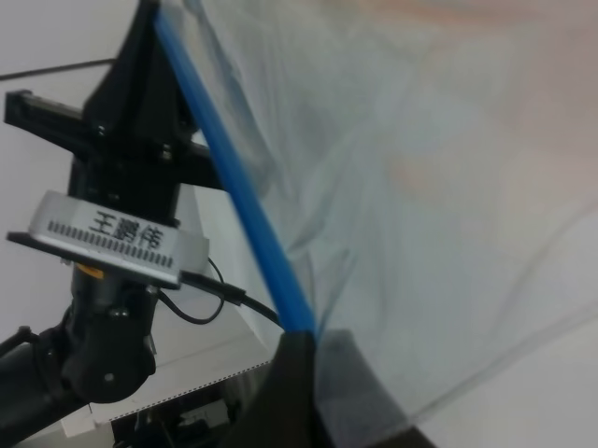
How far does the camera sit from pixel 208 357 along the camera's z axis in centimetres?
131.9

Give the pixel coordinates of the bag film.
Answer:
[420, 187]

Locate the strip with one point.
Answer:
(234, 178)

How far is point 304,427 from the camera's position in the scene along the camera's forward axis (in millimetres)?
82
